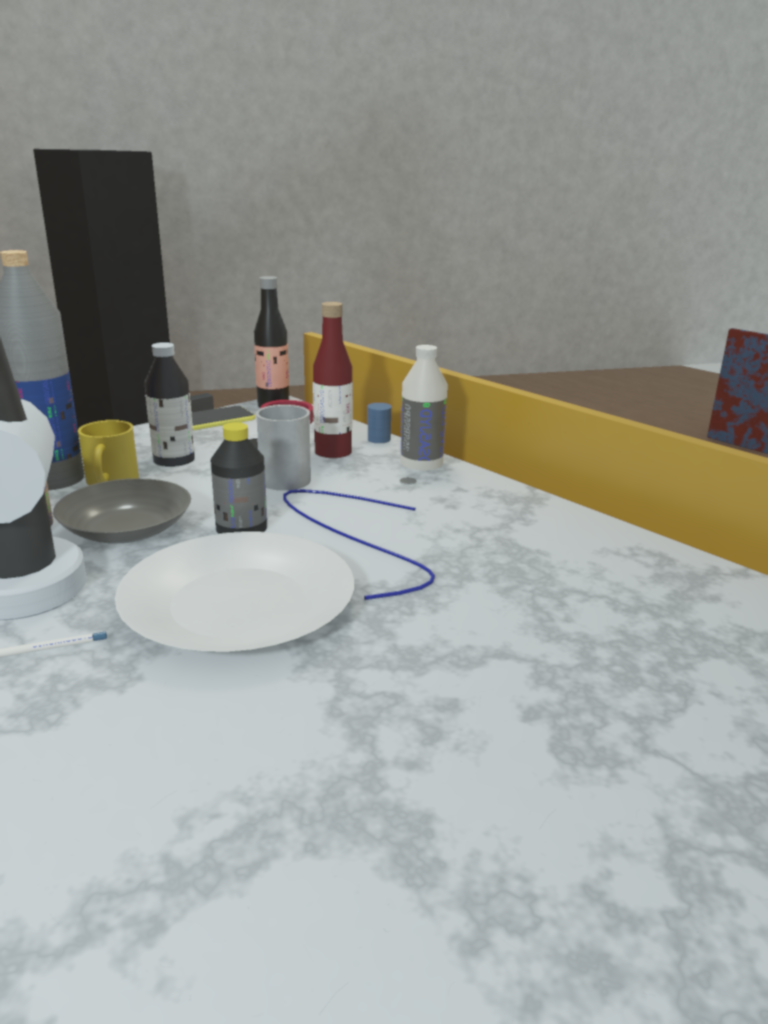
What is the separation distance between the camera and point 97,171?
3.01 meters

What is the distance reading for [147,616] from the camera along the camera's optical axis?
0.78 metres

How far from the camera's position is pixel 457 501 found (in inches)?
42.53

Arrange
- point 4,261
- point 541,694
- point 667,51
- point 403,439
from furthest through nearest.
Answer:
point 667,51
point 403,439
point 4,261
point 541,694

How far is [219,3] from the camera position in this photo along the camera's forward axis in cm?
370.8

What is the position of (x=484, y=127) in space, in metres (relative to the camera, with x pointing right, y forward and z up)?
(0.544, 4.247, 2.082)

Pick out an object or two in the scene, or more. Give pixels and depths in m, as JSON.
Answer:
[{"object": "mug", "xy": [108, 451], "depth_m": 1.076}]

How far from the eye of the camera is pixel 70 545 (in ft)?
2.84

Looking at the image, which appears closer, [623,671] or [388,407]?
[623,671]

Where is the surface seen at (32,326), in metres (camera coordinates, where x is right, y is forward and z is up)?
(-0.447, 0.998, 0.236)

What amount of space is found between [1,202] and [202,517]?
11.698 feet

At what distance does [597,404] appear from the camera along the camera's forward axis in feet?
14.22

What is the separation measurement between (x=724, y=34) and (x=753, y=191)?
35.44 inches

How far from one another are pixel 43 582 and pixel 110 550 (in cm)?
14.2

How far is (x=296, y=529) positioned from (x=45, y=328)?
1.365ft

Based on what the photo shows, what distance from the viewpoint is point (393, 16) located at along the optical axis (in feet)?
12.85

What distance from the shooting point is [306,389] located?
1.58 metres

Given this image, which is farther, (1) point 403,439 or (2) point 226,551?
(1) point 403,439
